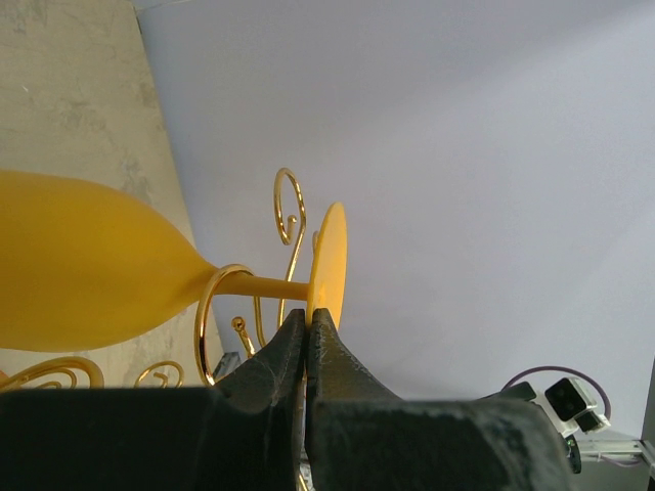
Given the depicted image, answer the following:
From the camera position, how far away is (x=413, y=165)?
0.744 meters

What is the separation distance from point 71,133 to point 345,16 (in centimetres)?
47.0

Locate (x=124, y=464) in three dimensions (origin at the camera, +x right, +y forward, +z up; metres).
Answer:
(-0.015, 0.029, -0.016)

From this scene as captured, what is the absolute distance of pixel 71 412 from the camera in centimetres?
3.1

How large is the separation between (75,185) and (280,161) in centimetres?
62.6

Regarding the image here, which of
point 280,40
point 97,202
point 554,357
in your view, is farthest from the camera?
point 554,357

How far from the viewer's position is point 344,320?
870mm

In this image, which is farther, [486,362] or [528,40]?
[486,362]

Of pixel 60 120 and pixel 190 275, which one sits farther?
pixel 60 120

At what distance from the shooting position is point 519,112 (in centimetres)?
69.2

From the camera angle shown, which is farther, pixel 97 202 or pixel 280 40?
pixel 280 40

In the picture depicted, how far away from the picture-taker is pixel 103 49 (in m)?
0.583

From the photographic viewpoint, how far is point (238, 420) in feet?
0.137

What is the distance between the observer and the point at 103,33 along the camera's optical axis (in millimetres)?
586

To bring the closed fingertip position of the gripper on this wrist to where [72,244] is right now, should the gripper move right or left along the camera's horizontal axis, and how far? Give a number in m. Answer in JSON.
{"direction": "left", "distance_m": 0.087}

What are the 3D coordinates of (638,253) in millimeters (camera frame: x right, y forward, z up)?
(582, 750, -8)

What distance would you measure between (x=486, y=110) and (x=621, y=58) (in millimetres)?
222

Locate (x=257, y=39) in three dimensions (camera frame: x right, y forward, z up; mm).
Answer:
(-134, 705, 374)

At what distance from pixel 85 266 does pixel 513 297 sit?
811mm

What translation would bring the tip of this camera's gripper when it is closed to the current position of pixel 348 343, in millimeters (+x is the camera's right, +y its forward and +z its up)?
(43, 738, -185)

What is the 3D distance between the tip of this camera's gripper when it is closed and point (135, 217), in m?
0.083

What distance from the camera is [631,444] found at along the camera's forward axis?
0.888 meters

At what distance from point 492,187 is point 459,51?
24.6cm

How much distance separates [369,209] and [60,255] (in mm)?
667

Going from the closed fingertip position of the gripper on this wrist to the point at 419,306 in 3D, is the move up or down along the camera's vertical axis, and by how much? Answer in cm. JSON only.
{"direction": "down", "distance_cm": 9.6}

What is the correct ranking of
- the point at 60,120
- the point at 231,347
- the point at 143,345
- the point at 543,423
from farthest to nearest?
the point at 231,347, the point at 143,345, the point at 60,120, the point at 543,423

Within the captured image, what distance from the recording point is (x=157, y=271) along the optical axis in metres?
0.154
